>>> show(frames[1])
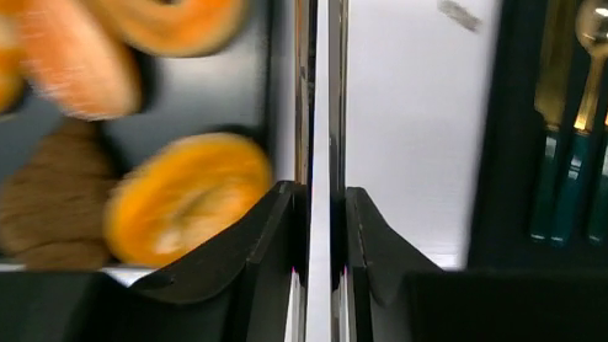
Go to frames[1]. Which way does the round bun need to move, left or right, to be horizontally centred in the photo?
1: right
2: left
1
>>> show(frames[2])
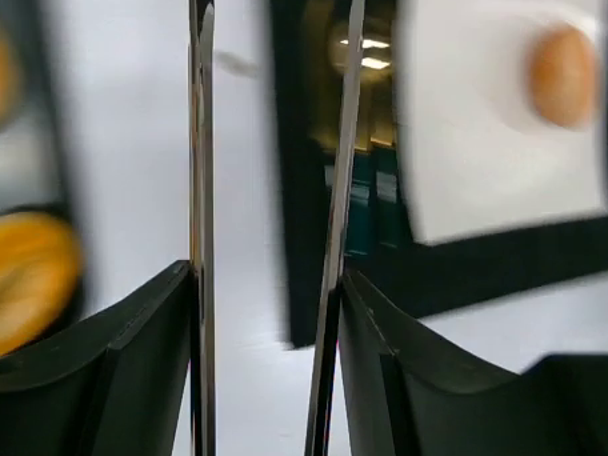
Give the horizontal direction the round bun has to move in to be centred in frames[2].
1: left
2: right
1
